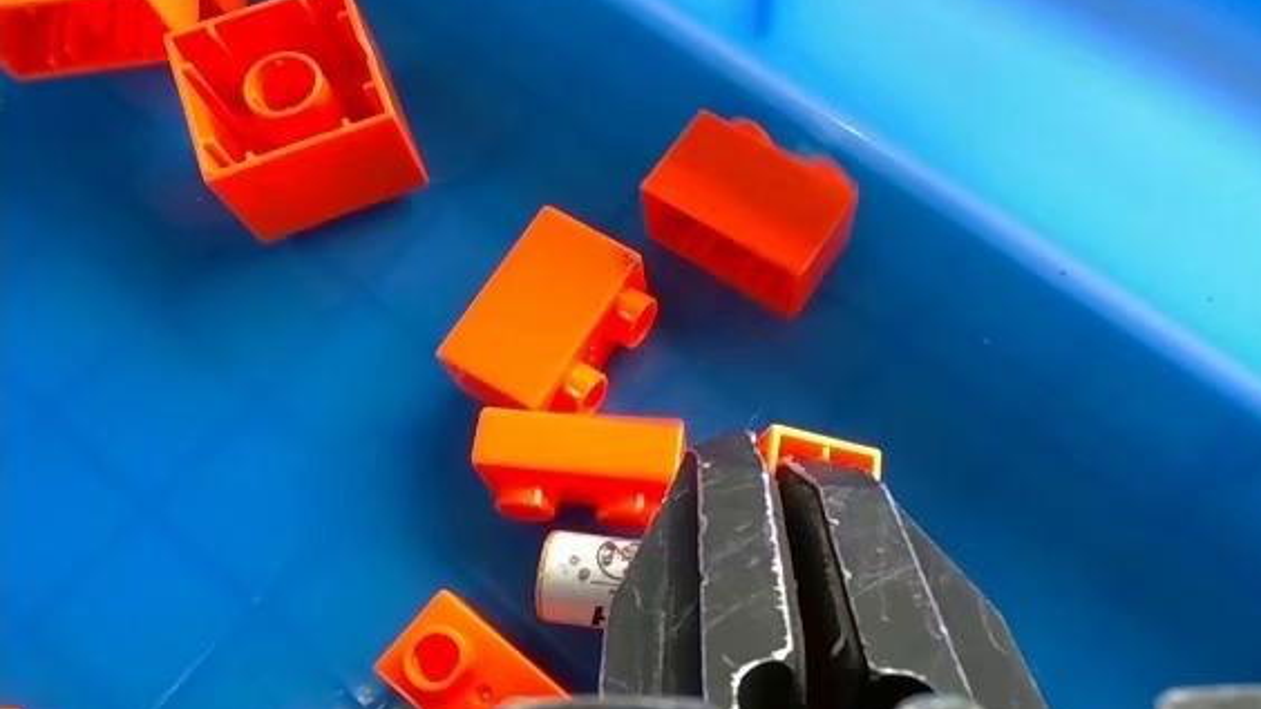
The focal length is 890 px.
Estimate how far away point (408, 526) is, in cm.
14.2
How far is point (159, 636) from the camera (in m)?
0.136
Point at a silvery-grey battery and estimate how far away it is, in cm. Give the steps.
Pixel: (584, 566)
Opposite edges: (577, 624), (591, 535)
Size in the image = sqrt((591 - 577)^2 + (624 - 535)^2) = 90 px
Physical size ≈ 1.3 cm
Depth = focal length * physical size / size in the image = 890 * 1.3 / 90 = 12.9 cm
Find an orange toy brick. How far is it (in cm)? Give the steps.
Pixel: (300, 135)
Opposite edges: (194, 147), (386, 78)
Size in the image = sqrt((386 - 194)^2 + (147 - 78)^2) = 204 px
Physical size ≈ 3.3 cm
Depth = focal length * physical size / size in the image = 890 * 3.3 / 204 = 14.4 cm
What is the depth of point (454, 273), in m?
0.156
